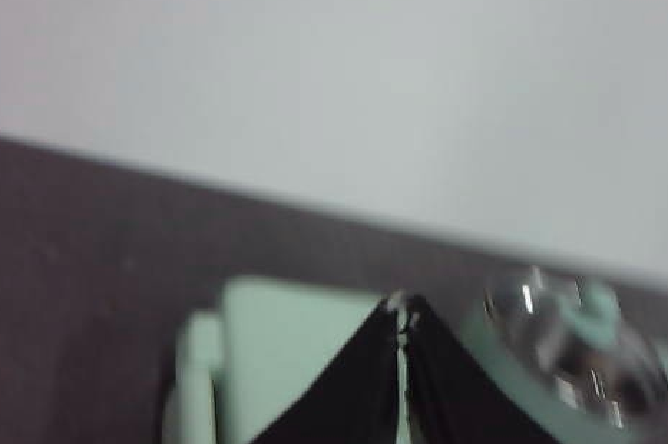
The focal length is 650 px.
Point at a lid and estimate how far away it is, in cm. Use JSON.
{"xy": [578, 350], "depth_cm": 49.9}
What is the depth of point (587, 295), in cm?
49.4
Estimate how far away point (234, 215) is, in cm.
74.7
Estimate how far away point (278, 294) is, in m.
0.495
